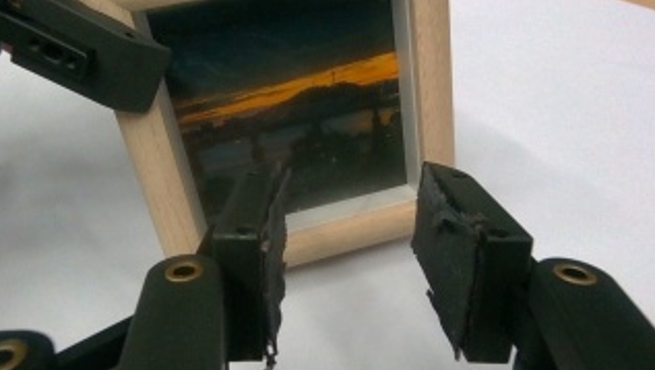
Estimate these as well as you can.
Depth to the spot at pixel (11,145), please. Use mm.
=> 251
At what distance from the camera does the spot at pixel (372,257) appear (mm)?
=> 195
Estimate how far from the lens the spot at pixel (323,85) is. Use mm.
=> 160
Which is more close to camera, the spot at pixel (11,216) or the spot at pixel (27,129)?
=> spot at pixel (11,216)
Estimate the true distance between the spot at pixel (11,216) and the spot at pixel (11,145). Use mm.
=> 58
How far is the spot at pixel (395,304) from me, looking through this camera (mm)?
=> 180
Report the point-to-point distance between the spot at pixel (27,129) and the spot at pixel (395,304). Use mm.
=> 238
